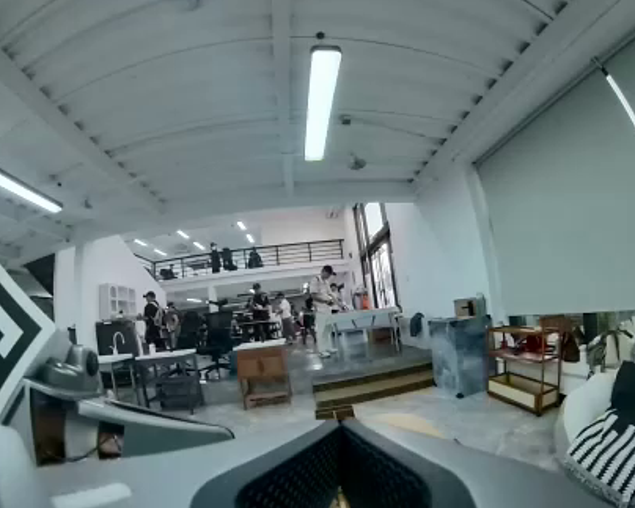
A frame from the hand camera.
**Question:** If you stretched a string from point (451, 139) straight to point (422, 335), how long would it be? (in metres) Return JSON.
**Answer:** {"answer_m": 2.72}

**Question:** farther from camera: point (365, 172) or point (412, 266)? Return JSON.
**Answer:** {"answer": "point (412, 266)"}

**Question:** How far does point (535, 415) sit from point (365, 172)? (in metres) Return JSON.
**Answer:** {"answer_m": 3.35}

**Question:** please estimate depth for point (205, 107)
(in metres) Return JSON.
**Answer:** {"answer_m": 1.91}

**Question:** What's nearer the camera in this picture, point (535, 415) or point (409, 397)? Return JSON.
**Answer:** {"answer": "point (535, 415)"}

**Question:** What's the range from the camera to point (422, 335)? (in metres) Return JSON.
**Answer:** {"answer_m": 3.20}

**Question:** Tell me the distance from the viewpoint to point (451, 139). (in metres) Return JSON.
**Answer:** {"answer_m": 2.48}

